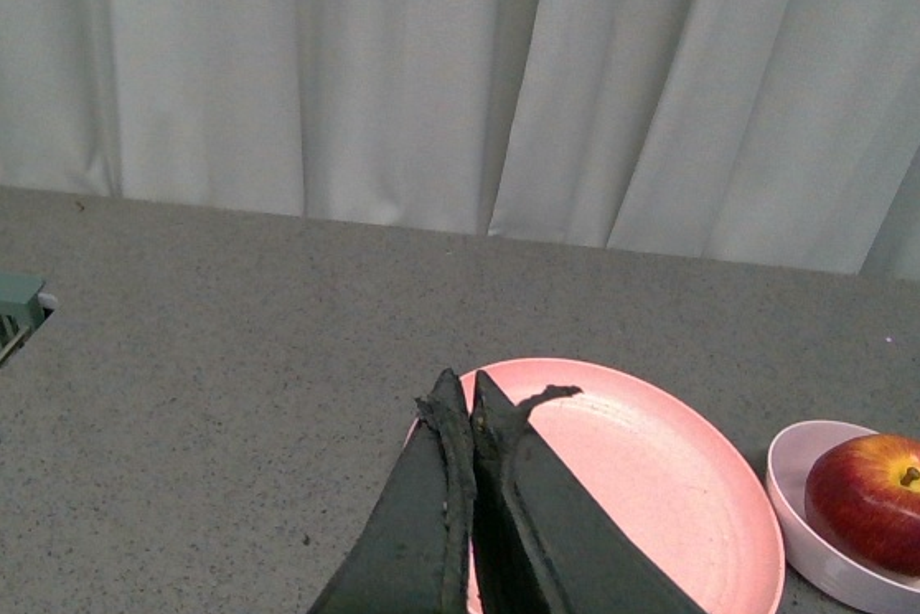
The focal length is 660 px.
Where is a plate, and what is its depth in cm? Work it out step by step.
Position in the image: (663, 472)
Edge pixels: (548, 358), (781, 591)
Size in pixels = √((781 − 548)² + (591 − 358)²) = 330 px
Real size ≈ 20.3 cm
Distance from the camera = focal length × real size / size in pixels = 660 × 20.3 / 330 = 40.6 cm
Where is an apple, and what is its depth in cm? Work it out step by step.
Position in the image: (864, 484)
Edge pixels: (863, 436), (863, 563)
Size in pixels = 563 − 436 = 127 px
Real size ≈ 7.1 cm
Distance from the camera = focal length × real size / size in pixels = 660 × 7.1 / 127 = 36.9 cm
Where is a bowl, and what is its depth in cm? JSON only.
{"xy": [868, 591], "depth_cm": 35.6}
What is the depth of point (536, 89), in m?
0.60
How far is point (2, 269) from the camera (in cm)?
62.3
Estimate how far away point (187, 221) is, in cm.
71.2
